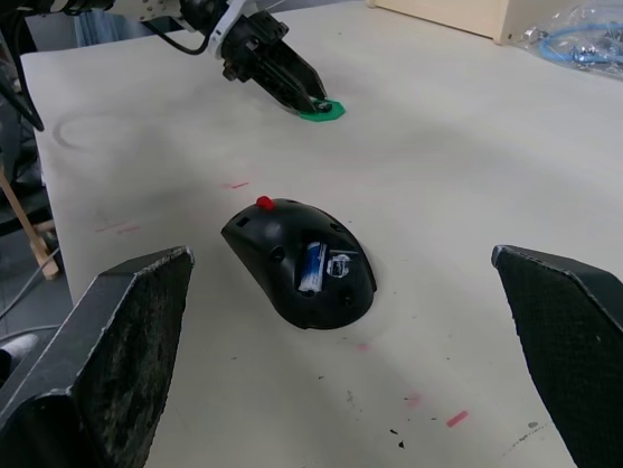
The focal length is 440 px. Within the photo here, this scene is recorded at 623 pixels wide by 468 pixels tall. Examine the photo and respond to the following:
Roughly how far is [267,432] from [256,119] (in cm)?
32.1

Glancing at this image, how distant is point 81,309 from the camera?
65 mm

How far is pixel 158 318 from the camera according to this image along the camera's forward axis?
80mm

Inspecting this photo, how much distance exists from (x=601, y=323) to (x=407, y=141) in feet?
1.117

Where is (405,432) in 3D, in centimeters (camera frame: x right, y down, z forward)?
(4.0, 8.4, 18.7)

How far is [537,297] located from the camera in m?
0.087

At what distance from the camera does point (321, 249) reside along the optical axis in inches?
9.38

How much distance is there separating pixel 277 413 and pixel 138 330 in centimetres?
14.1

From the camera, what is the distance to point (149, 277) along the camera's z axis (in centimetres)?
7.6

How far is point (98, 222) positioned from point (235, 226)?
11.6 centimetres

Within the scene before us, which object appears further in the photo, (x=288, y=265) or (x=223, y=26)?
(x=223, y=26)

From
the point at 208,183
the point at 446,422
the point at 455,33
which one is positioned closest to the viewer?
the point at 446,422

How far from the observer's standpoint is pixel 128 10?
0.393 meters

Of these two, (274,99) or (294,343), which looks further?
(274,99)

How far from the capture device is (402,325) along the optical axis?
233mm

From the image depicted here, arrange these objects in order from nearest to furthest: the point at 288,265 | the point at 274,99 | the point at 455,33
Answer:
the point at 288,265
the point at 274,99
the point at 455,33

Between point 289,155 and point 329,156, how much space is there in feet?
0.113

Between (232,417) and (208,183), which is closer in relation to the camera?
(232,417)

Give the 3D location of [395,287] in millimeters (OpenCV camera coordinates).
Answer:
(48, 30, 254)

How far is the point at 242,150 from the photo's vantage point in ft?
1.268

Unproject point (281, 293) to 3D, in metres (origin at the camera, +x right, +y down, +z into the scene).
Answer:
(-0.016, 0.031, 0.231)

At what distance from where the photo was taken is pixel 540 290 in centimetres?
8.5

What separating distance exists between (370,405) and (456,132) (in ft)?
0.945
